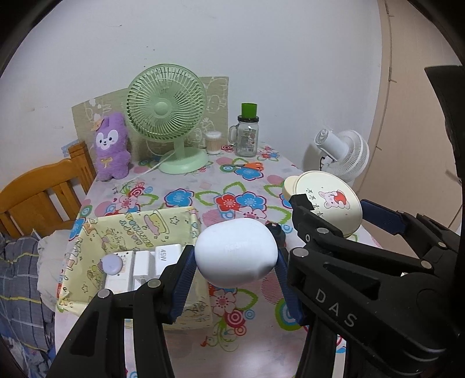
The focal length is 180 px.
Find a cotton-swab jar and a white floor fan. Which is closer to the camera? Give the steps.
Cotton-swab jar: pixel (212, 142), depth ≈ 60.4 cm
White floor fan: pixel (343, 153), depth ≈ 70.7 cm
Comparison: 60.4 < 70.7
Closer to the camera: cotton-swab jar
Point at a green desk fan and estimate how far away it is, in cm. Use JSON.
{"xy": [167, 116], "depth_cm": 37.0}
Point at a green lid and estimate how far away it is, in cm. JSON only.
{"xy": [249, 111], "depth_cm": 52.0}
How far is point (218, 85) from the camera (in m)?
0.55
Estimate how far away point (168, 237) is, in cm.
27.3
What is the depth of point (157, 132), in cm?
39.8
